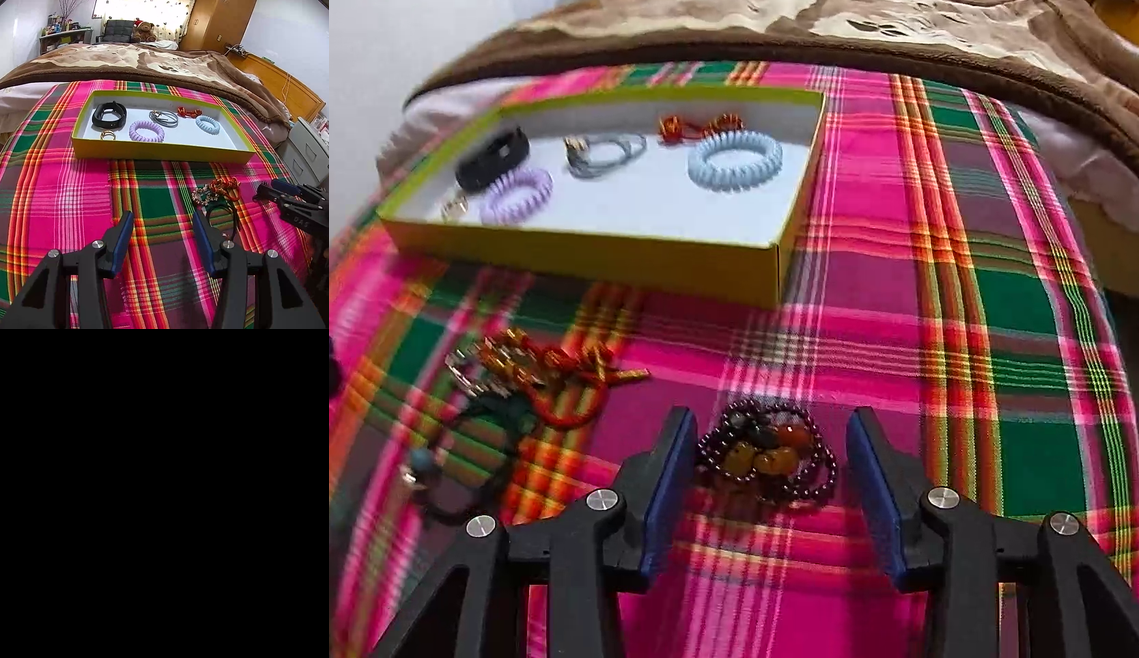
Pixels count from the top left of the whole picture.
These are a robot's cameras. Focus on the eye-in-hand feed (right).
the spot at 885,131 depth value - 24.9 cm
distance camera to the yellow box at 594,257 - 16.9 cm
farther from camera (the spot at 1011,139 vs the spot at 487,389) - the spot at 1011,139
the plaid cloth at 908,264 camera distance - 17.5 cm
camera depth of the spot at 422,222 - 18.7 cm
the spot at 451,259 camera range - 21.2 cm
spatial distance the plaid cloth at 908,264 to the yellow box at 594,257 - 13.7 cm
